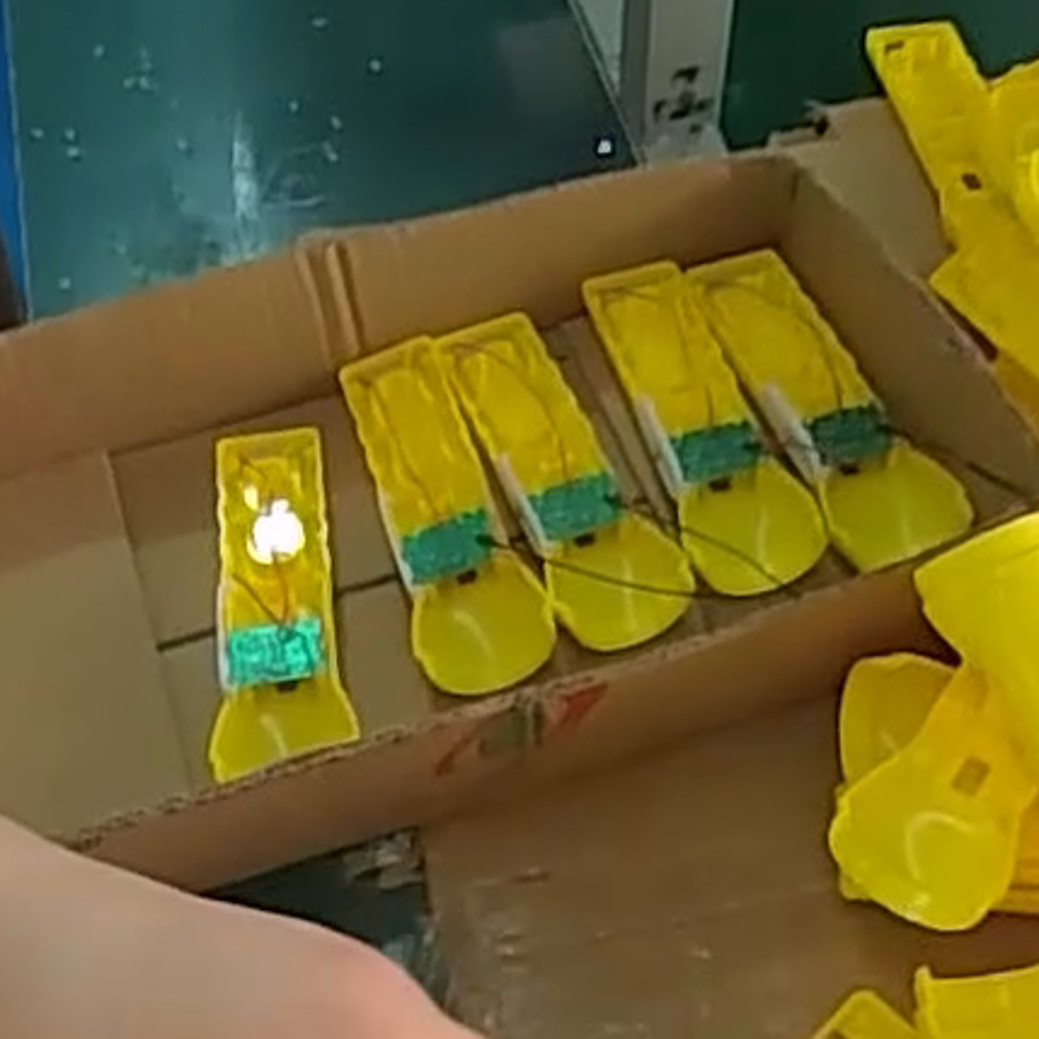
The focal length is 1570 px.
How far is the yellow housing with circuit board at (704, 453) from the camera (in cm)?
62.3
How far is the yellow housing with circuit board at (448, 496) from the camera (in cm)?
62.3
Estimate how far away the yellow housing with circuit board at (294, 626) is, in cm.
60.7
